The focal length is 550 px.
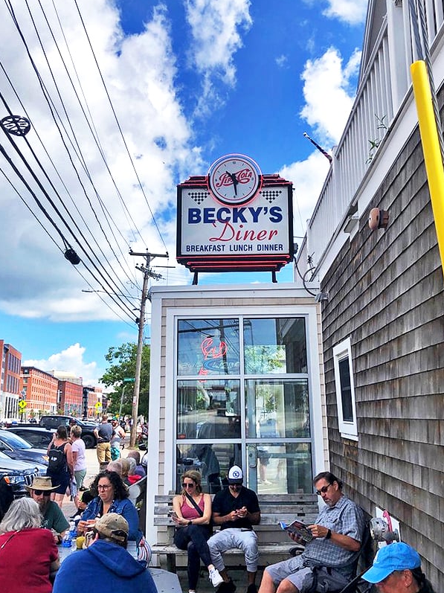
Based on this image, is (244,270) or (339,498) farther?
(244,270)

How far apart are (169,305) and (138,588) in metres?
4.39

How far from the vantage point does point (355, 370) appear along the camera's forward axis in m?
4.72

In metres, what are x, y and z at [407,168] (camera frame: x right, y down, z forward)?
(1.09, -0.75, 3.22)

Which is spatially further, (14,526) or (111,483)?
(111,483)

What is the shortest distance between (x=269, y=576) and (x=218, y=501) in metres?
1.43

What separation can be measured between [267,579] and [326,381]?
262 centimetres

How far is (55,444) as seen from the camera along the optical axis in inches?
358

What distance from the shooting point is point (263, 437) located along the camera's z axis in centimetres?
638

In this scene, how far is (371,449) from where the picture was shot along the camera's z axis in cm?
416

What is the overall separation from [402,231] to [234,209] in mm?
4248

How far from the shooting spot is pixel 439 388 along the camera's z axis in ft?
8.93

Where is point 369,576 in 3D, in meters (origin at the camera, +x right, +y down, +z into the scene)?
(0.67, 1.26, 2.45)

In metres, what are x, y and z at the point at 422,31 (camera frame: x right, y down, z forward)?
(0.58, -0.76, 1.59)

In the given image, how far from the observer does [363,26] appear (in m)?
8.28

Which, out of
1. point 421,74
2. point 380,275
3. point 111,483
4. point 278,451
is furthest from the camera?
point 278,451

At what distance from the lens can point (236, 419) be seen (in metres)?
6.45

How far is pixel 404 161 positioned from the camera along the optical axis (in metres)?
3.29

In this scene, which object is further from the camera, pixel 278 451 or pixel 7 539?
pixel 278 451

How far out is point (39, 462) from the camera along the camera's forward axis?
11641mm

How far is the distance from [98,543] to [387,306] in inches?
91.6

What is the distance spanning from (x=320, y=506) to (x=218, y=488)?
1.17 meters

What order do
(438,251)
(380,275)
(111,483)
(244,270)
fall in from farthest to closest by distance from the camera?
1. (244,270)
2. (111,483)
3. (380,275)
4. (438,251)
